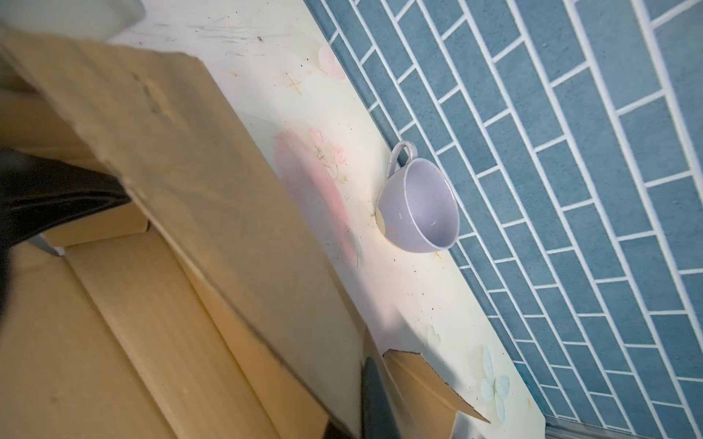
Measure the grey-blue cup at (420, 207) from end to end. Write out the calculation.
Real span ≈ 12.5 cm
Endpoints: (408, 251), (433, 163)
Span in the image = √((433 - 408)² + (251 - 163)²) = 91 px
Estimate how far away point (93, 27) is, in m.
0.21
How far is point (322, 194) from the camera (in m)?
0.31
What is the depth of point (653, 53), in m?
0.25
